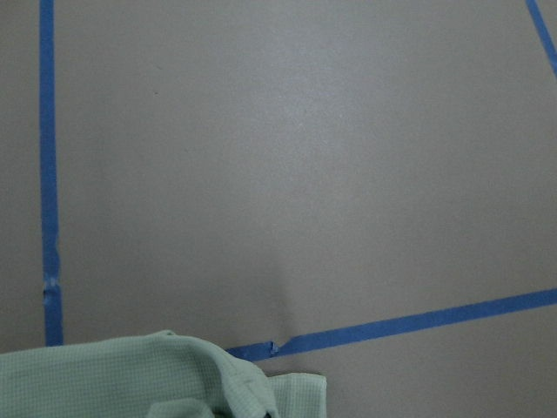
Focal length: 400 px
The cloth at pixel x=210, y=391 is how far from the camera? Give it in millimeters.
224 mm
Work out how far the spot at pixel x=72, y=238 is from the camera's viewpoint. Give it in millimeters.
253 mm
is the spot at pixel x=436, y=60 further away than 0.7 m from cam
nope
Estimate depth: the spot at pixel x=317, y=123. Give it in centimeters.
29.5 cm
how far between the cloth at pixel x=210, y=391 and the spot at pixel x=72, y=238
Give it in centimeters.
12.7 cm
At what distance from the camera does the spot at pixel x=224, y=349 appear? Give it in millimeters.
242 mm
